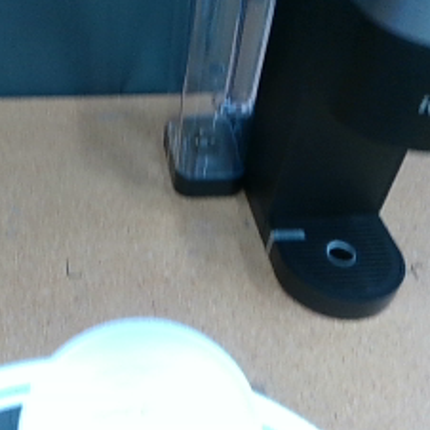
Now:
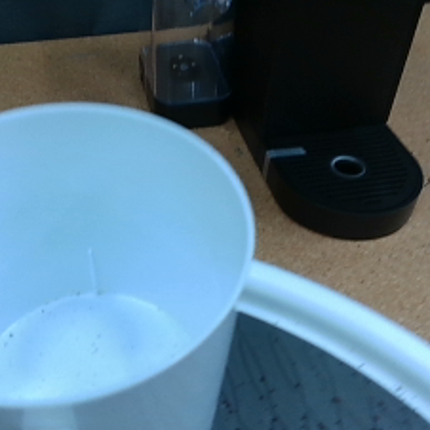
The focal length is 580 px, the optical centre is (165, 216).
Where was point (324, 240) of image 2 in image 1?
[314, 317]
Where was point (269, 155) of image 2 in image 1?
[273, 235]
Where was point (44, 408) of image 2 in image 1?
out of view
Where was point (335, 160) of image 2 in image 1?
[331, 246]
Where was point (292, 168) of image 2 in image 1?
[291, 249]
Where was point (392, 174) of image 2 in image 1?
[378, 263]
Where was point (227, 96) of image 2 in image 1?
[240, 172]
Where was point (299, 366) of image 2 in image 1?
out of view
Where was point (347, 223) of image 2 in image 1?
[335, 306]
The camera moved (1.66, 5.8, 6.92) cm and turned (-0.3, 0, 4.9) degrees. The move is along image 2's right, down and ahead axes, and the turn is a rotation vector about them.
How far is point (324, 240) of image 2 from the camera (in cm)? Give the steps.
In image 1: (314, 317)
Lens distortion: small
Corrected for the turn = (314, 317) rotated by (0.3, 0, -4.9) degrees = (322, 301)
Shift in y = 301 - 240 = 61 px
Pixels from centre = 301 - 216 = 85 px
Depth = (focal length * move down - pixels from centre * move ahead) / shift = (580 * 5.8 - 85 * 6.92) / 61 = (3364 - 588.2) / 61 = 2775.8 / 61 = 45.5 cm
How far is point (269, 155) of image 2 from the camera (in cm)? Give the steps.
In image 1: (273, 235)
Lens distortion: small
Corrected for the turn = (273, 235) rotated by (0.3, 0, -4.9) degrees = (274, 223)
Shift in y = 223 - 155 = 68 px
Pixels from centre = 223 - 216 = 7 px
Depth = (focal length * move down - pixels from centre * move ahead) / shift = (580 * 5.8 - 7 * 6.92) / 68 = (3364 - 48.44) / 68 = 3315.56 / 68 = 48.8 cm
